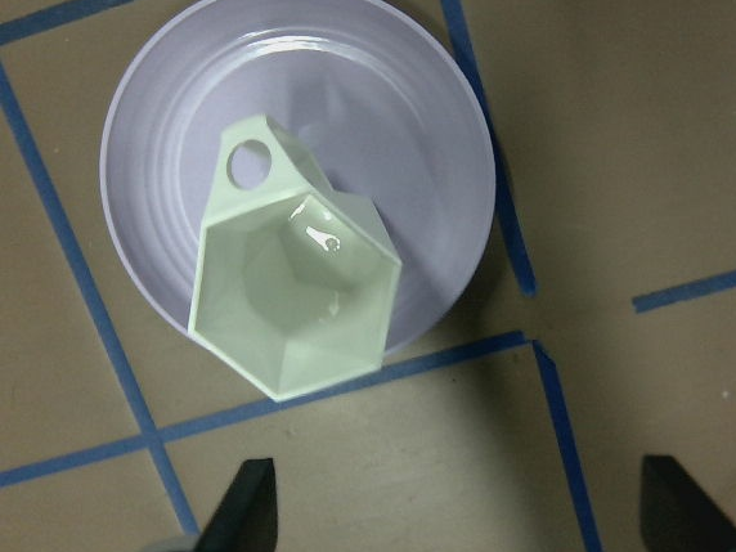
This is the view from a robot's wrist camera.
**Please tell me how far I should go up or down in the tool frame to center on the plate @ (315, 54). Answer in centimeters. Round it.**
up by 14 centimeters

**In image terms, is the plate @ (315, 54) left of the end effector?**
yes

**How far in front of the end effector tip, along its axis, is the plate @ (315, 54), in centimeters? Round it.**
about 16 centimeters

